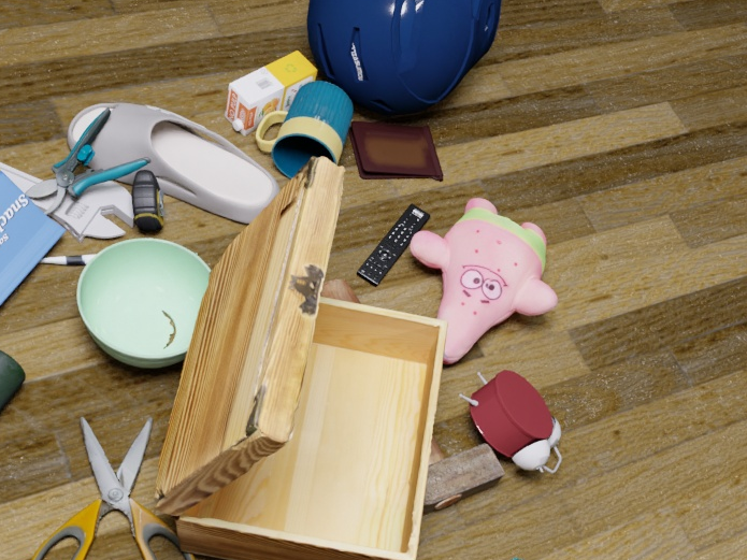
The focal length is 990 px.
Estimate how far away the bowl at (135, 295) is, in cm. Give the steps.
Opposite edges: (76, 291), (206, 291)
Actual span across the view ≈ 14.1 cm
Span in pixels = 206 - 76 = 130 px
Depth = focal length * actual span / span in pixels = 990 * 14.1 / 130 = 107.4 cm
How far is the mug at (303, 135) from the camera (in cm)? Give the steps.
Opposite edges: (273, 162), (350, 98)
Actual span across the view ≈ 12.7 cm
Span in pixels = sqrt((350 - 273)^2 + (162 - 98)^2) = 100 px
Depth = focal length * actual span / span in pixels = 990 * 12.7 / 100 = 125.7 cm
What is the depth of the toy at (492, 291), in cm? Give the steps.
Opposite edges: (482, 198), (447, 364)
Actual span across the view ≈ 20.7 cm
Span in pixels = sqrt((482 - 447)^2 + (364 - 198)^2) = 170 px
Depth = focal length * actual span / span in pixels = 990 * 20.7 / 170 = 120.5 cm
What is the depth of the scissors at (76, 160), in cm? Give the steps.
Opposite edges: (26, 193), (149, 160)
Actual span across the view ≈ 14.6 cm
Span in pixels = sqrt((149 - 26)^2 + (193 - 160)^2) = 127 px
Depth = focal length * actual span / span in pixels = 990 * 14.6 / 127 = 113.8 cm
